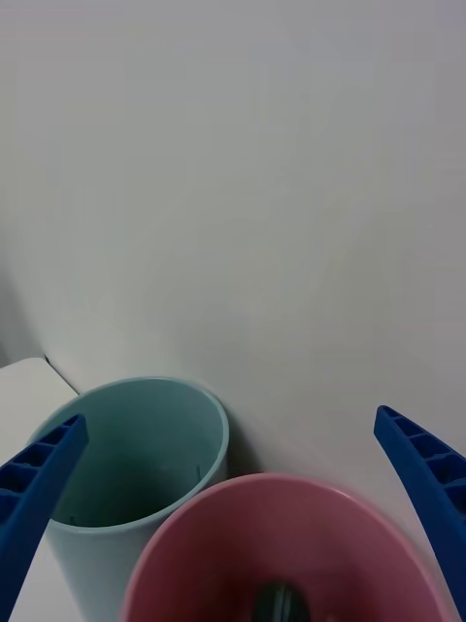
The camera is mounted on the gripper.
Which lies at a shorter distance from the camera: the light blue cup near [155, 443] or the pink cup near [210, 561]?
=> It looks like the pink cup is nearer.
